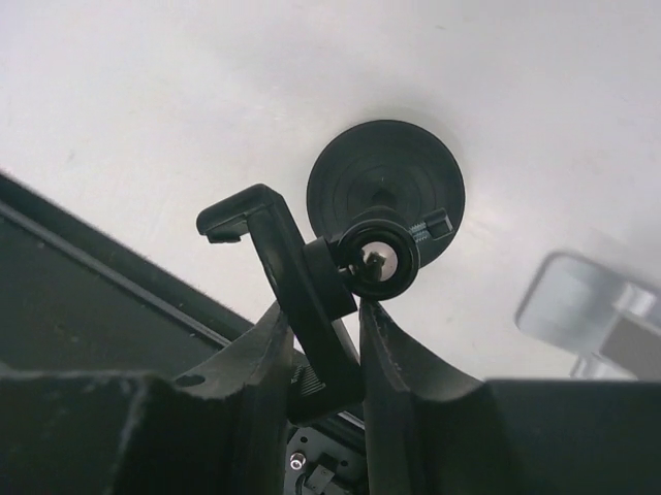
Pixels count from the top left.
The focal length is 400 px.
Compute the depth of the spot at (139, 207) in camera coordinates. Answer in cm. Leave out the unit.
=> 32.5
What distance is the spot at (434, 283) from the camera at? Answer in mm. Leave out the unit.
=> 309
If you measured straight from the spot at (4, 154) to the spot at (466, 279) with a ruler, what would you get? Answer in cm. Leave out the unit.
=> 38.7
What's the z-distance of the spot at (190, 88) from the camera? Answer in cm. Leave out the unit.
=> 29.8
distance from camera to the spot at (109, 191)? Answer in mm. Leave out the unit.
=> 325
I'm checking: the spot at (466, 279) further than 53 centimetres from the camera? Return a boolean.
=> false
